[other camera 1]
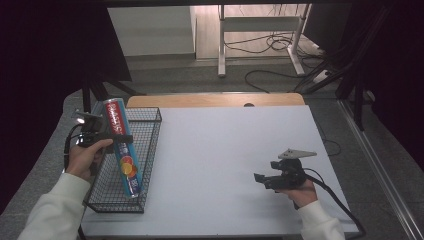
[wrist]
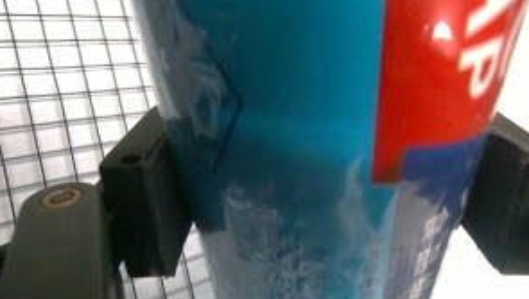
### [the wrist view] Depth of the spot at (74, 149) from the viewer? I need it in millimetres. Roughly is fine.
187

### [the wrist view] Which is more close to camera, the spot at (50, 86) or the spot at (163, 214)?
spot at (163, 214)

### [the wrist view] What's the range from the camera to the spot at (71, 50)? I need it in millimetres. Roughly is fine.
200

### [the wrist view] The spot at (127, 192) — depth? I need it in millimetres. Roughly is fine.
79

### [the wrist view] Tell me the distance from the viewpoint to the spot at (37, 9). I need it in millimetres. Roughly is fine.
197

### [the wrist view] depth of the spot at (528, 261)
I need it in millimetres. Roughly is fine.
80

